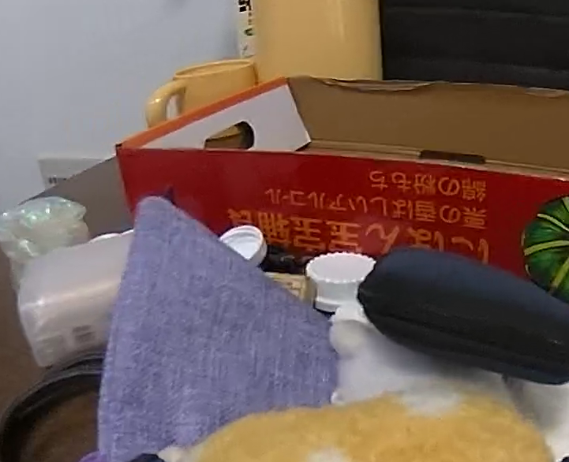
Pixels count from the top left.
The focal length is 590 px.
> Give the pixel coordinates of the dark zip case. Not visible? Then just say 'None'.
(480, 321)
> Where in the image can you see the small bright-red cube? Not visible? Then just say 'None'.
None
